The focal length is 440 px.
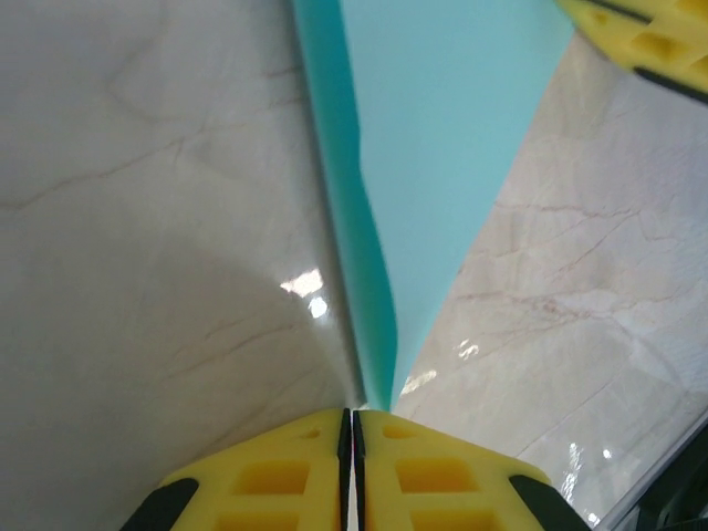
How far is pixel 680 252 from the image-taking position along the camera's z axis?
17.2 cm

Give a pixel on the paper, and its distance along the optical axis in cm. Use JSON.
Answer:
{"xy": [443, 133], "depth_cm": 8.7}

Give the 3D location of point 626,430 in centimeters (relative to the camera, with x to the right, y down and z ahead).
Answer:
(12.8, 7.5, 19.7)

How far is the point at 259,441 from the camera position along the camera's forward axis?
0.07 m

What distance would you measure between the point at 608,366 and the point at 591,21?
12.5 centimetres

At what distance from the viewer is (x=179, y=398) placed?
7.1 cm

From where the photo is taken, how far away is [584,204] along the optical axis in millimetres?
122

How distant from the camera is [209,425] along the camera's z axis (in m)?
0.07

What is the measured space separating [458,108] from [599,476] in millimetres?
189

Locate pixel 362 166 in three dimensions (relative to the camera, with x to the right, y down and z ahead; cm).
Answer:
(0.3, -1.8, 7.9)

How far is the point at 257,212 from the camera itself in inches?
2.72

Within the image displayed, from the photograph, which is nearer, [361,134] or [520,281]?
[361,134]

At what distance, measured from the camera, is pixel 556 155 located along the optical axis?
0.11 m

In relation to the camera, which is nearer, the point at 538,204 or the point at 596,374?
the point at 538,204

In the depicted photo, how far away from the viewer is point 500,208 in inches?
4.02

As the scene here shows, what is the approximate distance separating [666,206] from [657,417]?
0.13m

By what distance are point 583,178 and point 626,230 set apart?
1.46 inches

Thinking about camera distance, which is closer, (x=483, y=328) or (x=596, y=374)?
(x=483, y=328)
